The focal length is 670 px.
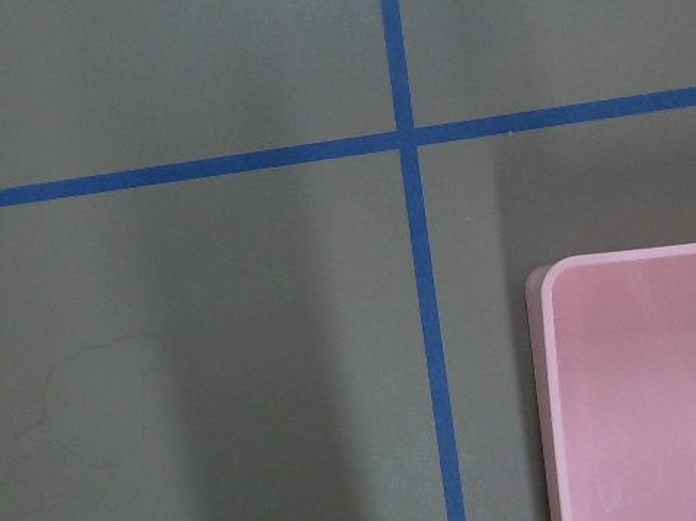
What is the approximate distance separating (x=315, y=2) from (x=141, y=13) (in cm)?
9.9

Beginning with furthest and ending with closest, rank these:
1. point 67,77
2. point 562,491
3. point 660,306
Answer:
point 67,77 → point 660,306 → point 562,491

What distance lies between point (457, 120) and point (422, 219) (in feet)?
0.192

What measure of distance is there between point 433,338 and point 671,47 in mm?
207

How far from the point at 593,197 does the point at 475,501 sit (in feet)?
0.601

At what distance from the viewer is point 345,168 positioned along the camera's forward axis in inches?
14.95

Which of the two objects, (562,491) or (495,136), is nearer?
(562,491)

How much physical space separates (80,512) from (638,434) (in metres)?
0.323

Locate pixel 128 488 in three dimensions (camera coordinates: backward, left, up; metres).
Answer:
(-0.398, 0.128, -0.133)

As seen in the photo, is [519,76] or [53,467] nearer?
[519,76]

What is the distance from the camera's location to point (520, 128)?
370mm

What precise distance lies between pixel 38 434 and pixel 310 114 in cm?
24.6

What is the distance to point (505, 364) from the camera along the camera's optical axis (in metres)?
0.375

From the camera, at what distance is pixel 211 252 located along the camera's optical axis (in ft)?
1.274

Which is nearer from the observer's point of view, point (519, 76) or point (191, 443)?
point (519, 76)

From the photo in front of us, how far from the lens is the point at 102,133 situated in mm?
391

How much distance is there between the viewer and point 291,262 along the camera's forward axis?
38.5cm

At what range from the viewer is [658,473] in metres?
0.368

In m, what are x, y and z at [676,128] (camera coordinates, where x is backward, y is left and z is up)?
(-0.362, -0.180, 0.072)

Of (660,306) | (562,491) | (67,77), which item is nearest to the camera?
(562,491)

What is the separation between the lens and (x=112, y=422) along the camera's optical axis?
398mm

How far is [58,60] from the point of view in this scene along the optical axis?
0.392 meters

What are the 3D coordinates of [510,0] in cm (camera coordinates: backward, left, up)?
(-36.8, -9.0, 14.4)
